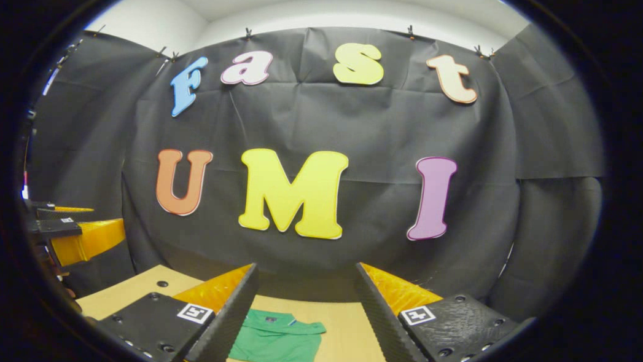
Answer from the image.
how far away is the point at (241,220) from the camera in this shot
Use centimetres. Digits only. 61.3
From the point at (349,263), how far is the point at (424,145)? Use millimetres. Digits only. 507
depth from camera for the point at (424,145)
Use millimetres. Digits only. 591
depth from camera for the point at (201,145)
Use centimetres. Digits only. 65.9
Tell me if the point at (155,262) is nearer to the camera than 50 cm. No.
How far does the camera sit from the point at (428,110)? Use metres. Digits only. 0.613
